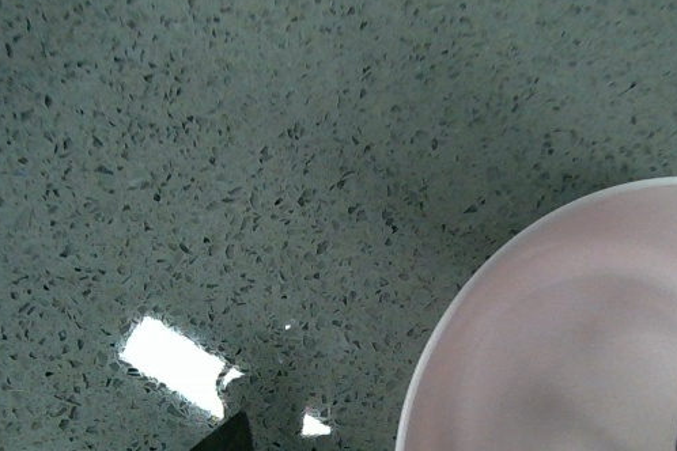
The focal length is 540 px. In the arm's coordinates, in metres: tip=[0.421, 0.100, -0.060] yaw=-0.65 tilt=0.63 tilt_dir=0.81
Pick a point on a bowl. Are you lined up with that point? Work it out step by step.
Bowl: pixel (586, 408)
Where the gripper would land if lowered straight down: (426, 408)
Error right in the picture ≈ 0.043 m
Error up in the picture ≈ 0.000 m
Picture right, in the arm's axes = (cos(yaw), sin(yaw)) = (cos(-0.65), sin(-0.65)) = (0.796, -0.605)
Picture up, in the arm's axes = (-sin(yaw), cos(yaw)) = (0.605, 0.796)
Move = error right × picture right + error up × picture up = 0.043 × (0.796, -0.605) + 0.000 × (0.605, 0.796) = (0.034, -0.026) m
New position = tip + move = (0.421, 0.100) + (0.034, -0.026) = (0.455, 0.074) m
Distance to move = √(0.034² + (-0.026)²) = 0.043 m
Lined up (within 0.02 m)? 0.043 ≥ 0.02, so no
